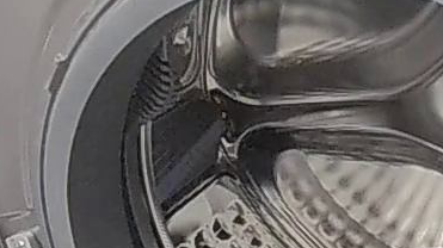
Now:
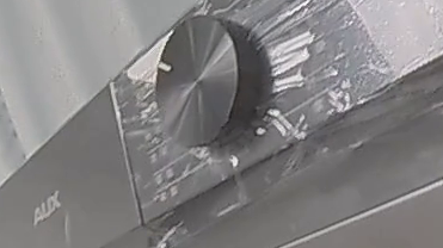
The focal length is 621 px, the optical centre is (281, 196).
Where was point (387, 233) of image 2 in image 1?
out of view
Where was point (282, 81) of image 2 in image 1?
out of view
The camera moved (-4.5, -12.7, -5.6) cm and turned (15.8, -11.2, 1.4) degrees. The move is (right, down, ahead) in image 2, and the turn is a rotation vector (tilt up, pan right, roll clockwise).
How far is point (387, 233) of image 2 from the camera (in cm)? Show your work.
Same point in image 1: out of view, so can't triangulate
Depth ≈ 24.9 cm
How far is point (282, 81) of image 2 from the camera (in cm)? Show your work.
Same point in image 1: out of view, so can't triangulate
Depth ≈ 25.5 cm
